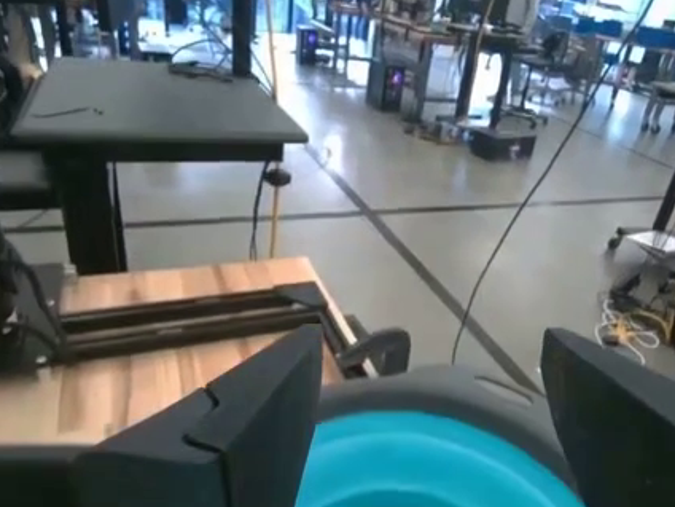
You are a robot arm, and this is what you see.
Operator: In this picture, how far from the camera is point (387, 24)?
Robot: 5.02 m.
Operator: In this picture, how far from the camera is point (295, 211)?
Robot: 3.04 m.
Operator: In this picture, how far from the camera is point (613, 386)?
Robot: 0.07 m.
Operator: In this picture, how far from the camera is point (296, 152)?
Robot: 3.96 m.
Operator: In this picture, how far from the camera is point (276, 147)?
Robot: 0.97 m.
